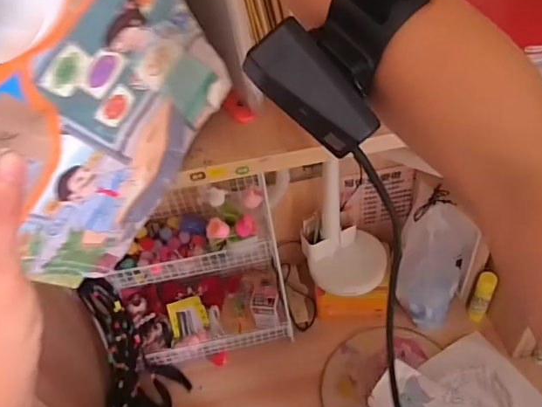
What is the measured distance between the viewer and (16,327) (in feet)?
0.84

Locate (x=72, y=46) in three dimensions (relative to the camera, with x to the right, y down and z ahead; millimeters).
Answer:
(-92, -73, 240)

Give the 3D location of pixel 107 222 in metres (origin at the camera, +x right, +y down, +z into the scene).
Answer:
(-0.110, 0.013, 0.345)

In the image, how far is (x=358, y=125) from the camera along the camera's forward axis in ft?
0.78

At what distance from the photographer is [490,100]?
0.742ft

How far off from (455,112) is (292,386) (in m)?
0.69

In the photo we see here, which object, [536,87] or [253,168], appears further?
[253,168]

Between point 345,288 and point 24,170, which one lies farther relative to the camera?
point 345,288

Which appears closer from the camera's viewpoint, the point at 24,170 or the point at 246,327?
the point at 24,170

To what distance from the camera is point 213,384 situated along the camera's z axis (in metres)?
0.84

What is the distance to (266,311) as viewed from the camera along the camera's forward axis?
83.2 centimetres

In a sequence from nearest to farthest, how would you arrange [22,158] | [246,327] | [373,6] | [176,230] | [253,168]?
[373,6], [22,158], [253,168], [176,230], [246,327]

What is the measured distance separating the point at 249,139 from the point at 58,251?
0.577 ft

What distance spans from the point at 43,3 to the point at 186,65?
0.442ft

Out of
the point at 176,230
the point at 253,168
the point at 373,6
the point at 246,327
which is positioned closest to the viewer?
the point at 373,6

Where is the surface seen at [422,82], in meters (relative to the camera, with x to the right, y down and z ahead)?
(0.073, -0.058, 0.230)

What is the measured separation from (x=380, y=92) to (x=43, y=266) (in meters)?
0.23

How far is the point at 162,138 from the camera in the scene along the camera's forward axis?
353mm

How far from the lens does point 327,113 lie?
238 mm

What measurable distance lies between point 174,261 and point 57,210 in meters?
0.47

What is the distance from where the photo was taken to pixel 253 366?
84.6cm

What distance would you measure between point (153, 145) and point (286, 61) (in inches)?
5.68

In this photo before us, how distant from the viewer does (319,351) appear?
0.85 meters
